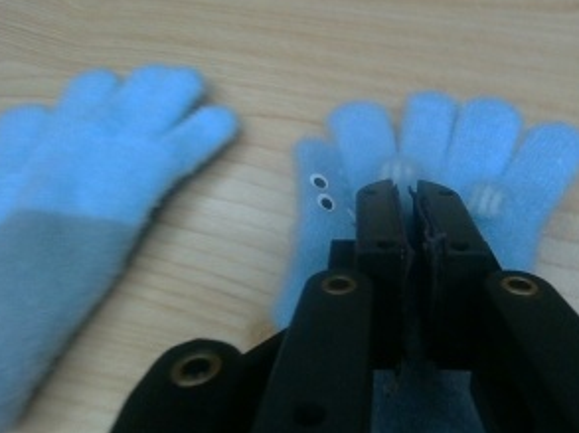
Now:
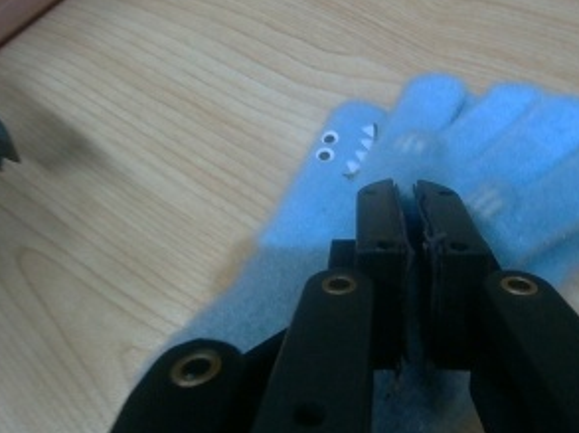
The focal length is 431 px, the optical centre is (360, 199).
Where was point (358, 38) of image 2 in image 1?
[8, 45]
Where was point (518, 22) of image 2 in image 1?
[157, 9]
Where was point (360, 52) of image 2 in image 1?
[10, 57]
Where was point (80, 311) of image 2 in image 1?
out of view
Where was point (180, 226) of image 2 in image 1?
out of view
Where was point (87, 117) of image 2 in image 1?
out of view
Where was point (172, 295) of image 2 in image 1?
out of view
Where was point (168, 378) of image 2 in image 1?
on the gripper
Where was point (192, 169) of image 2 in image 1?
out of view
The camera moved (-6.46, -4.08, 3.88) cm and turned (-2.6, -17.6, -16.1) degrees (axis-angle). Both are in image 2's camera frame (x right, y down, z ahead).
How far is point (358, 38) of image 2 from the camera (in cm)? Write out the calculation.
Match in image 1: (8, 45)
Lens distortion: small
Without the rotation = (8, 45) rotated by (2.6, 17.6, 16.1) degrees = (231, -14)
Parallax in x = 231 - 358 = -127 px
Pixels from centre = 231 - 360 = -129 px
Depth = (focal length * move right - pixels from centre * move ahead) / parallax = (431 * (-6.46) - (-129) * 3.88) / (-127) = (-2784.26 - (-500.52)) / (-127) = -2283.74 / (-127) = 18.0 cm
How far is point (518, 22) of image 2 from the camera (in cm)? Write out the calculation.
Match in image 1: (157, 9)
Lens distortion: small
Without the rotation = (157, 9) rotated by (2.6, 17.6, 16.1) degrees = (356, -29)
Parallax in x = 356 - 518 = -162 px
Pixels from centre = 356 - 360 = -4 px
Depth = (focal length * move right - pixels from centre * move ahead) / parallax = (431 * (-6.46) - (-4) * 3.88) / (-162) = (-2784.26 - (-15.52)) / (-162) = -2768.74 / (-162) = 17.1 cm
